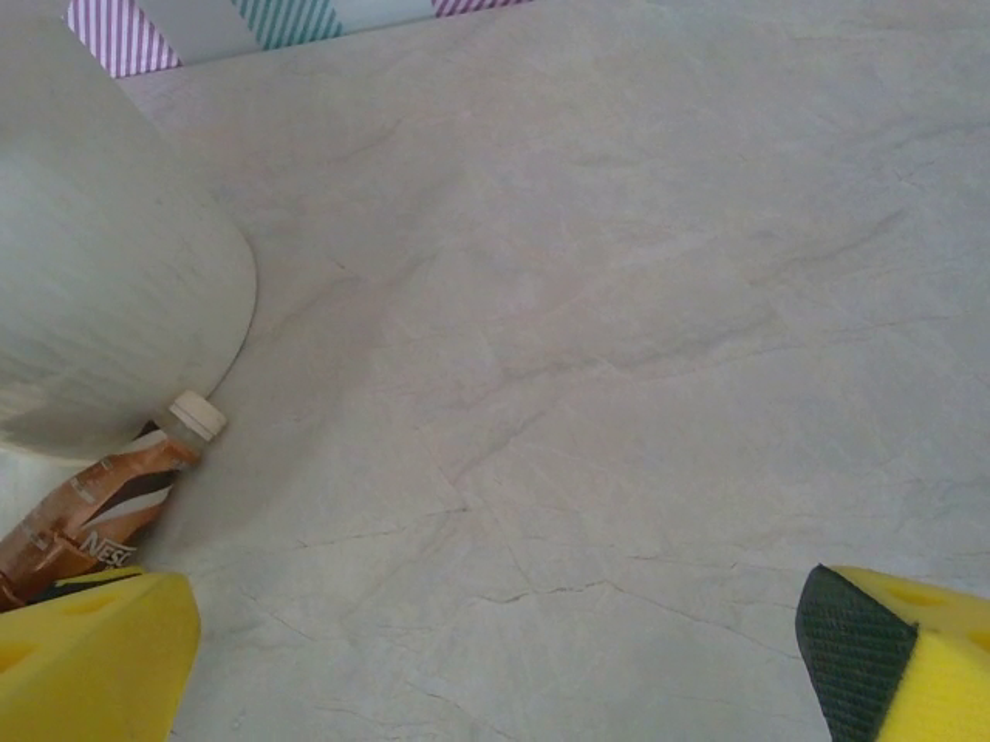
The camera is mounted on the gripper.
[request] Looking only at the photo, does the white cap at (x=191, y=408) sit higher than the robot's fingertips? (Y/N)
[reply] Y.
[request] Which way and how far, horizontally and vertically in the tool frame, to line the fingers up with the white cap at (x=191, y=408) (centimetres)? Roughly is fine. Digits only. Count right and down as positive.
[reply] [-19, 11]
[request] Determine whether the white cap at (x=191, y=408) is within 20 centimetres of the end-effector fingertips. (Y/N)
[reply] N.
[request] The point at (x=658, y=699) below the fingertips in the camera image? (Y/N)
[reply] Y.
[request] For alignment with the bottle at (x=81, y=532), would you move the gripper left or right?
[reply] left
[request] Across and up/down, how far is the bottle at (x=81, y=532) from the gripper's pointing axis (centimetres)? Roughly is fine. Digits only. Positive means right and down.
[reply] [-23, 15]
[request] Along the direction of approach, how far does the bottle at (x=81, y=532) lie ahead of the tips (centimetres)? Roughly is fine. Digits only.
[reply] 19
